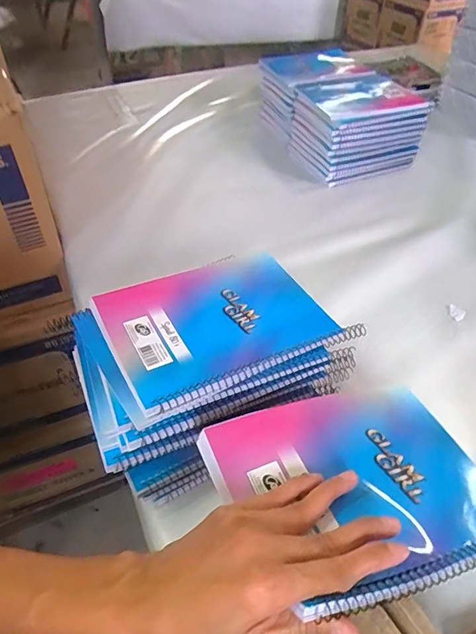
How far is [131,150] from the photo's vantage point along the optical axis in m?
0.968

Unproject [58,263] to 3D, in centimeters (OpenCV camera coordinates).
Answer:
(-27.6, -8.3, 69.5)

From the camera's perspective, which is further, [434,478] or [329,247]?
[329,247]

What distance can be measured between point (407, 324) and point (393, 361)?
0.242 feet

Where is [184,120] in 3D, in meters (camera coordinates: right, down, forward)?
(-0.124, -0.454, 1.043)

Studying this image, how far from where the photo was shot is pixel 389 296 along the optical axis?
0.632 metres

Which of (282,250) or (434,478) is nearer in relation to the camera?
(434,478)

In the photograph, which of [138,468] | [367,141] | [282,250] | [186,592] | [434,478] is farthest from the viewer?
[367,141]

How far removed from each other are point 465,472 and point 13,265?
0.627m

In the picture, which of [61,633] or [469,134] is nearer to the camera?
[61,633]

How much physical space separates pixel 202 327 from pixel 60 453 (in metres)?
0.730

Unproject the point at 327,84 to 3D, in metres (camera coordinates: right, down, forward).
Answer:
(0.179, -0.462, 0.899)

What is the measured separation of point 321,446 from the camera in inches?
13.11

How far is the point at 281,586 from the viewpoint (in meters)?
0.224

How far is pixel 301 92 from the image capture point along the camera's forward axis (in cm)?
88.2

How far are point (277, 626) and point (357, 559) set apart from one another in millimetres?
54

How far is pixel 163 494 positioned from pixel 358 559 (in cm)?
21.3

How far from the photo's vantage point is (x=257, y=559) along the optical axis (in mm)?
233

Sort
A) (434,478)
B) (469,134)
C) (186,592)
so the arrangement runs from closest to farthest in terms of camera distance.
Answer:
1. (186,592)
2. (434,478)
3. (469,134)

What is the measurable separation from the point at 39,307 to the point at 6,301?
0.048 meters

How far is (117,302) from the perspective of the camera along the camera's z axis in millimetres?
439

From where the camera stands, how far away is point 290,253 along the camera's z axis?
0.707 metres

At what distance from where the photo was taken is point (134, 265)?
2.374ft
